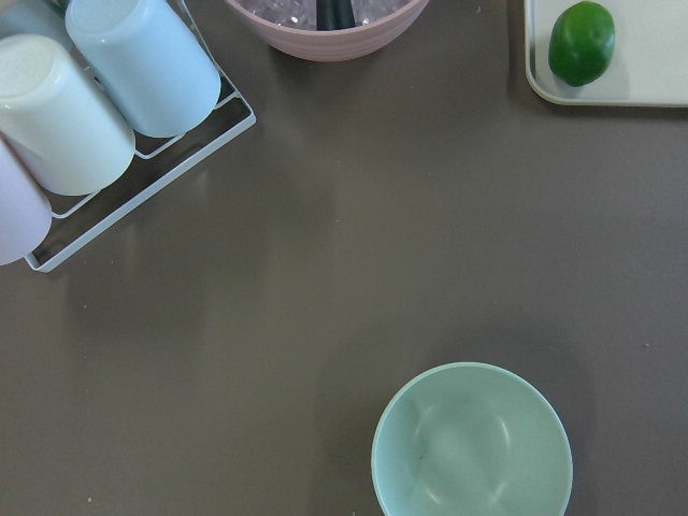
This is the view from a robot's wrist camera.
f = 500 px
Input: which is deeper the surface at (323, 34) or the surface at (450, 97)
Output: the surface at (450, 97)
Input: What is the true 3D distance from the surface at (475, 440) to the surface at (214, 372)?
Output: about 21 cm
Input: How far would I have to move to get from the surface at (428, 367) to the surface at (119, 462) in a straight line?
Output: about 26 cm
